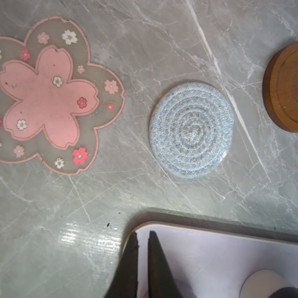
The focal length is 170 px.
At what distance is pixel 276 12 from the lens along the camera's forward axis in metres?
0.218

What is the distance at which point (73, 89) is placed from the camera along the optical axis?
0.582 feet

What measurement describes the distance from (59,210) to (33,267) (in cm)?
6.7

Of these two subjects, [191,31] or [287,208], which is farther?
[287,208]

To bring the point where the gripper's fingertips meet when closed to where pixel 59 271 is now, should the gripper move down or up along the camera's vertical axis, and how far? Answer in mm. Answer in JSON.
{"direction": "down", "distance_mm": 83}

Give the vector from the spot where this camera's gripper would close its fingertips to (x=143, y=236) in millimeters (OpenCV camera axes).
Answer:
(-3, 49, 107)

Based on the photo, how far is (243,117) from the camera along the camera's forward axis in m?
0.219

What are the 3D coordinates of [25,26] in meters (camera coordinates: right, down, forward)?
(-0.128, -0.119, 0.167)

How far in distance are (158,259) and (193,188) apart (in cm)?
15.0

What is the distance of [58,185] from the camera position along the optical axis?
184 mm

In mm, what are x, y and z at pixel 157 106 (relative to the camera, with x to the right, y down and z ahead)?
(9, -46, 191)

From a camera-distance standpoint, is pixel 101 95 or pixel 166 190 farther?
pixel 166 190

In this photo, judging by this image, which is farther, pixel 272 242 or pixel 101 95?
pixel 272 242

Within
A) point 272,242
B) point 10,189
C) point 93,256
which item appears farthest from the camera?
point 272,242

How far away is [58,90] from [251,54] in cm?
23.6

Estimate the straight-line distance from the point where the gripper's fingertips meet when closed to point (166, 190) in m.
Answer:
0.115

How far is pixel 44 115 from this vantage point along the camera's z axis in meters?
0.174

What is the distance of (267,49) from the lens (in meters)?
0.219

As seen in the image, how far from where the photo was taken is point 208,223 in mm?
220

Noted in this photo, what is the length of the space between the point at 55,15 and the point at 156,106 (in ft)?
0.456

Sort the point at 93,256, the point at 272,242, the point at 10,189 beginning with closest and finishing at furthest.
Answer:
the point at 10,189, the point at 93,256, the point at 272,242

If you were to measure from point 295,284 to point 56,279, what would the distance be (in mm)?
322

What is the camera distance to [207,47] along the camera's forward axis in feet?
0.667

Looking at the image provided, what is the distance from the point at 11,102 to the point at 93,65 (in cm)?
9.2

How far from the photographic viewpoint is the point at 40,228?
184 mm

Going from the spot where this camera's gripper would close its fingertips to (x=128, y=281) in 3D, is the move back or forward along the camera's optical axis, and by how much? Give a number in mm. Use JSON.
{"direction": "back", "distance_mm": 33}

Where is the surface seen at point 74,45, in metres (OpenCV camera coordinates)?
(-0.080, -0.104, 0.175)
